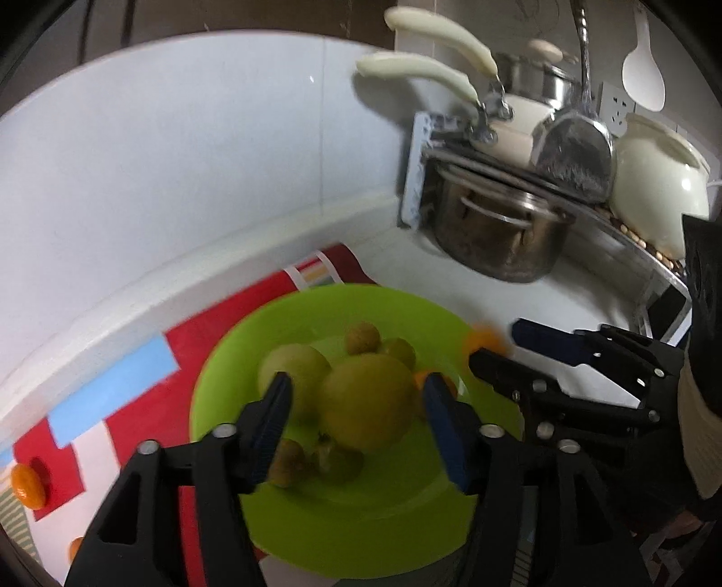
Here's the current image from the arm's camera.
### Which is the closer of the two, the plate at column 217, row 398 or the blurred pear at column 366, row 402?
the blurred pear

### Tell me the distance from the camera to the patterned mat at column 136, row 375.
167 mm

### Which is at less depth: the spot at pixel column 399, row 190 or the spot at pixel column 340, row 488?
the spot at pixel column 340, row 488

### In this picture, how far from the camera is the spot at pixel column 216, row 459?
61 mm

### Looking at this photo, would you say the spot at pixel column 391, row 86 is nearer to the camera than the spot at pixel column 243, row 115? (yes/no)
no

### Is the spot at pixel column 354, row 319 nearer than 400 mm to the camera or not? (yes/no)
yes

### Looking at this photo, what's the depth of the spot at pixel column 472, row 291?
290 mm

